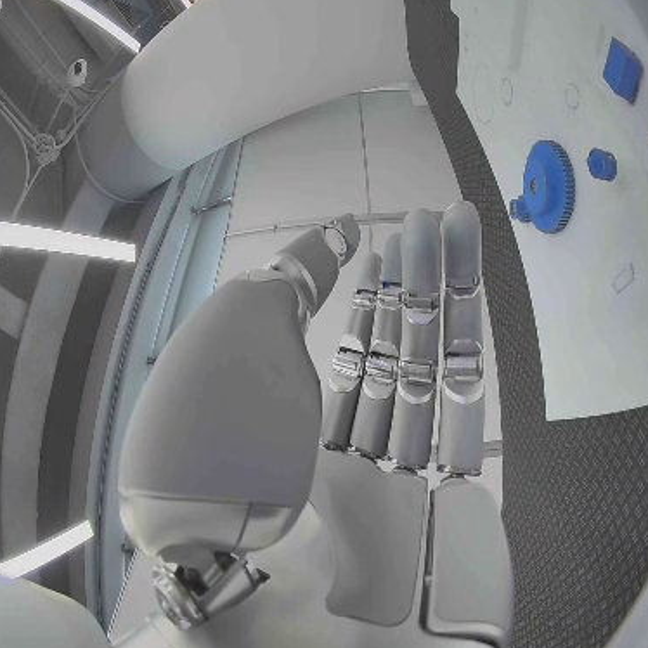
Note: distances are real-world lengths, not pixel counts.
Operator: Let me check the distance from the spot at pixel (158,205) to the spot at pixel (241,127).
Robot: approx. 0.89 metres
Operator: So how far away from us is the spot at pixel (333,92) in this picture?
Robot: approx. 1.10 metres
Operator: Please estimate how far the spot at pixel (291,174) lies from the spot at pixel (151,137).
Robot: approx. 0.97 metres
Operator: i need the depth for the spot at pixel (241,127)
Robot: approx. 1.22 metres
Operator: Along the viewing direction, how far away is the spot at pixel (111,489)?
Robot: approx. 0.97 metres
Operator: what is distance of the spot at pixel (158,205) to the camera
Robot: approx. 1.50 metres
